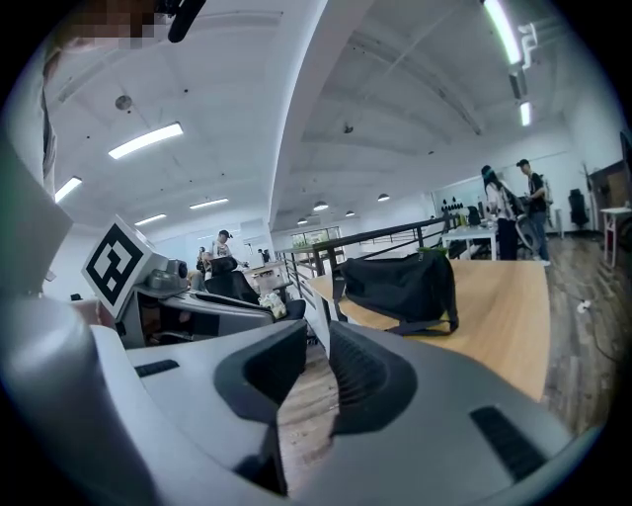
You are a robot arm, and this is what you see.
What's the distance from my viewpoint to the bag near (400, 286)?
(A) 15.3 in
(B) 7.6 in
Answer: A
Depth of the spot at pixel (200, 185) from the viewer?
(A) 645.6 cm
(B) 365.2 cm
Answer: B
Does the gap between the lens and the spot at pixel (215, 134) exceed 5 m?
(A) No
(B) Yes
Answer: A
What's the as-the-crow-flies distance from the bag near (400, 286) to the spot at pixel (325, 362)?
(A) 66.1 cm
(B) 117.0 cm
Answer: B
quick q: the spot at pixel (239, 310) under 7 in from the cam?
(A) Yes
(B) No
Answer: A
